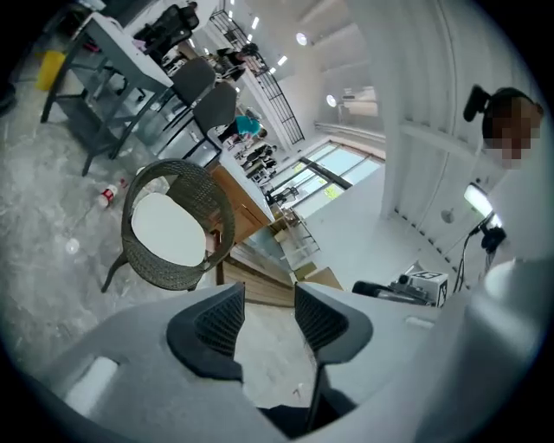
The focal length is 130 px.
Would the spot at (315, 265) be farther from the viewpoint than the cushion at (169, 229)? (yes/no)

yes

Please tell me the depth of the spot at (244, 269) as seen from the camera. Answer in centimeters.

144.5

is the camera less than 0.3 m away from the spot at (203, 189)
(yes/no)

no

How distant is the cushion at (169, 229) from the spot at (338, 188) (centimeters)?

424.9

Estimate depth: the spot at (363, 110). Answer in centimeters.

311.6

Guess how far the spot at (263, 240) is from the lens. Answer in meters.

2.425

